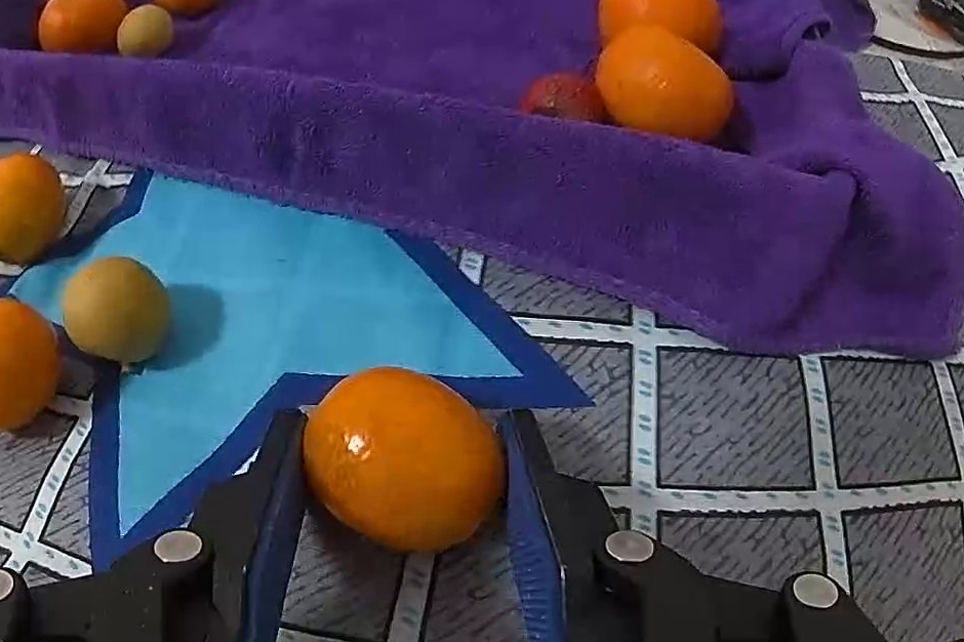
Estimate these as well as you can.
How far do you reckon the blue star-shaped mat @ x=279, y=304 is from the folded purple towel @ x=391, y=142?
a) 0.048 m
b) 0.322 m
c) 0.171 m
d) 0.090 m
a)
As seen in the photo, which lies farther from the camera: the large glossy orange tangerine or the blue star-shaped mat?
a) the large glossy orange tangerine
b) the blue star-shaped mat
b)
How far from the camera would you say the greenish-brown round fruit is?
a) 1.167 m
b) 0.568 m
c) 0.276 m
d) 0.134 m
d)
